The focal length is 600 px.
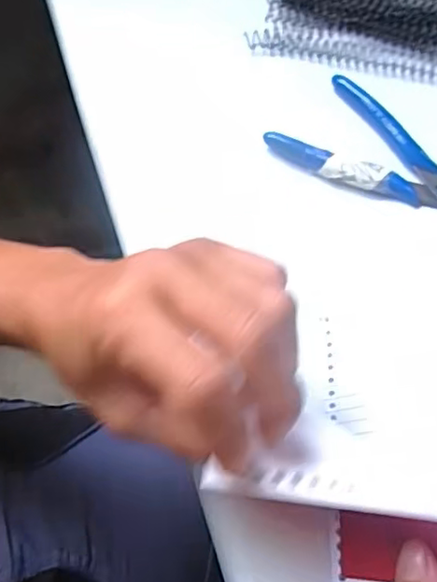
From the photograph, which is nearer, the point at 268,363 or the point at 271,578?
the point at 268,363

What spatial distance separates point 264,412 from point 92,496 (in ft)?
0.872

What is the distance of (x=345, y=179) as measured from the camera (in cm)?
34.7

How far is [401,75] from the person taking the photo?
391 millimetres

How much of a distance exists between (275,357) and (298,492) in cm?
5.0

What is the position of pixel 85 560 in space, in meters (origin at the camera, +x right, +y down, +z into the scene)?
(-0.086, 0.174, 0.386)

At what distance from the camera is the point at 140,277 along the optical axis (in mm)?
197

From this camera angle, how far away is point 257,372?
0.603ft

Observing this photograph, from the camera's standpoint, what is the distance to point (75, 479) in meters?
0.408

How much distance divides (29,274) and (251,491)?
0.426 feet

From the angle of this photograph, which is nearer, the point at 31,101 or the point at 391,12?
the point at 391,12

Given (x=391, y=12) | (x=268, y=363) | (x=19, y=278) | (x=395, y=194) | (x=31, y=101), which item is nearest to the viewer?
(x=268, y=363)

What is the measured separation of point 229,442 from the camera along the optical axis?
183 mm

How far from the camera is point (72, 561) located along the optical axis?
1.248ft

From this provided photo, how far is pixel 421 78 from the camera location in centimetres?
38.7

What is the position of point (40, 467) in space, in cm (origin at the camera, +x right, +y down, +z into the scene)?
(-11.8, 11.8, 40.0)

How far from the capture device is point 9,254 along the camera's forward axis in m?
0.270

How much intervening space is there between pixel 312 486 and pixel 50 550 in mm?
246

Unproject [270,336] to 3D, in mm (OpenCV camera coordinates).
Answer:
(16, 14, 188)

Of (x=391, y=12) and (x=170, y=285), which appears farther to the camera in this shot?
(x=391, y=12)

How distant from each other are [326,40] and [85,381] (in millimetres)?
291

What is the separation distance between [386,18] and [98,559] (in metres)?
0.410

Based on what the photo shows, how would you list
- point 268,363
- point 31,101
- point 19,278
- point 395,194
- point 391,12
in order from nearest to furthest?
point 268,363 → point 19,278 → point 395,194 → point 391,12 → point 31,101
